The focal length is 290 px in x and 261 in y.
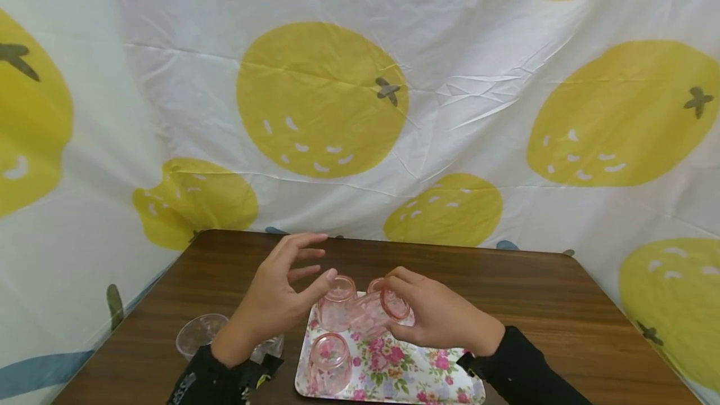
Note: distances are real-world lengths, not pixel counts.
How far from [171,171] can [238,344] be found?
1.511ft

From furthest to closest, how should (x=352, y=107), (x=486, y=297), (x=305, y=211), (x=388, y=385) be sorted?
(x=305, y=211), (x=486, y=297), (x=352, y=107), (x=388, y=385)

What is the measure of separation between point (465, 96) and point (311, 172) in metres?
0.354

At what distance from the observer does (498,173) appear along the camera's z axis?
681mm

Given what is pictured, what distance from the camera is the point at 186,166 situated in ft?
1.948

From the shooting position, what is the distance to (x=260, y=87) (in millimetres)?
538

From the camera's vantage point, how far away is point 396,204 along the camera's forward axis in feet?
2.226

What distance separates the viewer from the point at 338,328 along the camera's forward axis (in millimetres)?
538

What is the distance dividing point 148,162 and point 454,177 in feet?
1.976

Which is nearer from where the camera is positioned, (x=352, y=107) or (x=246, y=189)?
(x=352, y=107)

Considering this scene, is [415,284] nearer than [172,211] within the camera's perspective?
Yes

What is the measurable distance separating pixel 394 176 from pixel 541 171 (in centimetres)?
35.3

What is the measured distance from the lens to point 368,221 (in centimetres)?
73.5

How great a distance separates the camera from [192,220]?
699 mm

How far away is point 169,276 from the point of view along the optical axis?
0.616 metres

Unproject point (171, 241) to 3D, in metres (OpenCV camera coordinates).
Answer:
(-0.443, 0.097, 0.661)

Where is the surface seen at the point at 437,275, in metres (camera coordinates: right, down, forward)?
(0.162, 0.180, 0.651)

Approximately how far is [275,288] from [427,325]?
193 mm

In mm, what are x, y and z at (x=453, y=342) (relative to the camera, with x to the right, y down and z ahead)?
(105, 183, 345)

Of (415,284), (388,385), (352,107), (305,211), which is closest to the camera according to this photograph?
(415,284)

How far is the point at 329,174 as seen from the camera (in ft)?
2.136

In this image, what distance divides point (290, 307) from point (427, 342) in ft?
0.579

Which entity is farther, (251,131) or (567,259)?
(567,259)
